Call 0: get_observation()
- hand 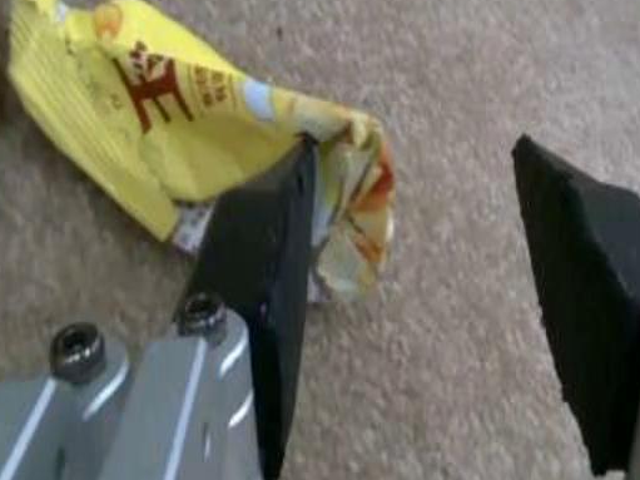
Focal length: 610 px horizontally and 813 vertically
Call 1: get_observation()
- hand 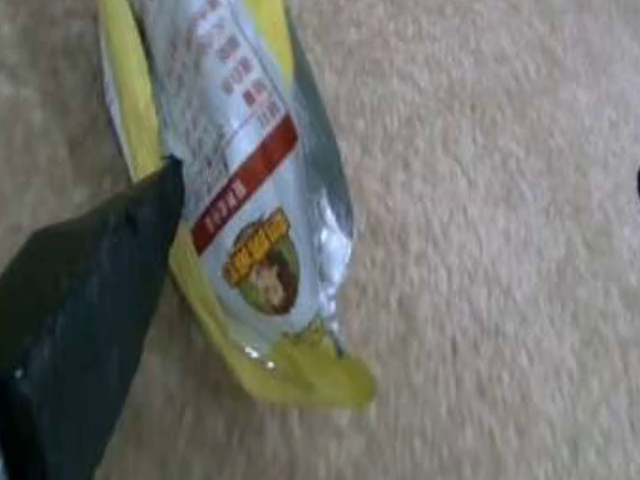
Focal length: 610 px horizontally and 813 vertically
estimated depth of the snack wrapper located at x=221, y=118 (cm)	11.7
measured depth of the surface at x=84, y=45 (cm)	15.4
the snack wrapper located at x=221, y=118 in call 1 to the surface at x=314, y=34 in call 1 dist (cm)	10.7
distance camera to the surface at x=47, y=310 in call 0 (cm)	14.0
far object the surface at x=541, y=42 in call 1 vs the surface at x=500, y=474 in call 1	surface at x=541, y=42 in call 1
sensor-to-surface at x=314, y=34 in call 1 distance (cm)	21.6
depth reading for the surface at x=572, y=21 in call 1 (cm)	42.0
